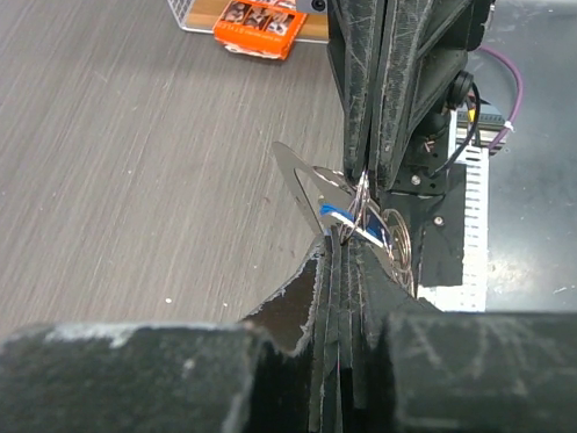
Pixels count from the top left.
Straight-line range from the fingertips to the blue-headed key at (x=350, y=217): 1.4 cm.
